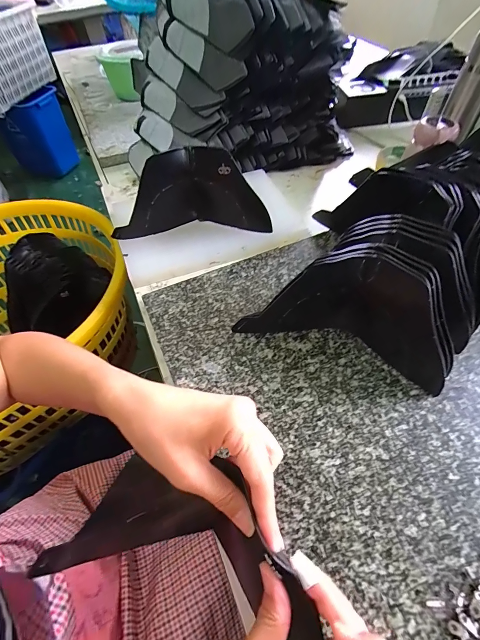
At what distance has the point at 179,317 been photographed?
1.432 ft

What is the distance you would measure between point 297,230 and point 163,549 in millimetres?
505

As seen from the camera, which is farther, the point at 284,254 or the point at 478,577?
the point at 284,254

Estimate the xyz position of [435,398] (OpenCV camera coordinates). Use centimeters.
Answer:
(22.1, 8.9, 36.0)

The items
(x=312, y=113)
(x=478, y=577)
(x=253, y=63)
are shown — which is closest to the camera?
(x=478, y=577)

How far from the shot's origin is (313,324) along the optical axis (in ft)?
1.352

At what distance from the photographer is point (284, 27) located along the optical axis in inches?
20.66

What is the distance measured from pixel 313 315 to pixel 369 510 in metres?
0.210

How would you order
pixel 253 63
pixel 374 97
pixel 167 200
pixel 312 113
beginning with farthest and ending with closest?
pixel 374 97
pixel 312 113
pixel 253 63
pixel 167 200

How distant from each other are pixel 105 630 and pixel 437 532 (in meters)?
0.346

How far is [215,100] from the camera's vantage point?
1.921ft

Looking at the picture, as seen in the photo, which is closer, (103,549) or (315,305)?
(103,549)

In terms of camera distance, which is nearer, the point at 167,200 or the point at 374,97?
the point at 167,200

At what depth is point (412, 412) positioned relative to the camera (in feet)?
1.156

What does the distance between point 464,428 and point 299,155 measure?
1.908 feet

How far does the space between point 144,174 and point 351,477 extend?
1.488 ft

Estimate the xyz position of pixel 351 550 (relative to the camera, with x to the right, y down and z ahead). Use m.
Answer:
(0.099, 0.204, 0.282)

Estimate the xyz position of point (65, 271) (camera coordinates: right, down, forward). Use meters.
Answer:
(-0.360, -0.101, 0.661)

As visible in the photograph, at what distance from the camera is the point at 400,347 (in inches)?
15.10

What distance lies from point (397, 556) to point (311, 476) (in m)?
0.092

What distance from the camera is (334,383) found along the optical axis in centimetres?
37.4

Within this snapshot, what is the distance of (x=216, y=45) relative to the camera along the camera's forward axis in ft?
1.811

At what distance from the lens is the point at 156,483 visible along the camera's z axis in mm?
257
